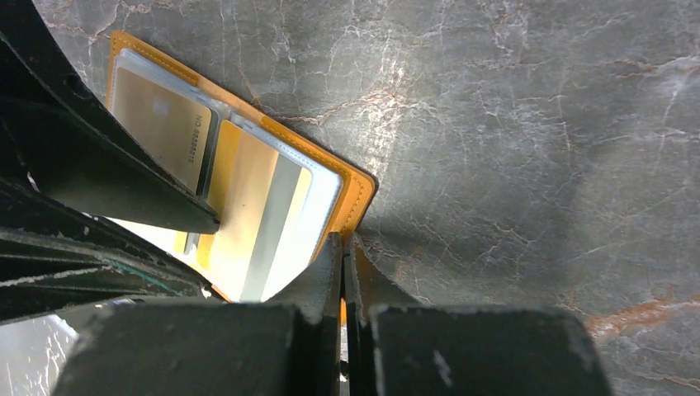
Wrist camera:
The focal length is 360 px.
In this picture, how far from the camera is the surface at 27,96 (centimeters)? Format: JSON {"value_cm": 11.9}
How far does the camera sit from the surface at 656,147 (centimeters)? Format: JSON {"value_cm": 10.1}
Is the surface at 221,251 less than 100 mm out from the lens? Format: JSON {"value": false}
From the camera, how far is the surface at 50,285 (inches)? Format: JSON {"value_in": 5.3}
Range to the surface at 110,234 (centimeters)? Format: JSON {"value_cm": 12.6}
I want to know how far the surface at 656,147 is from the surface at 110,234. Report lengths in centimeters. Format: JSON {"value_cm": 17.6}
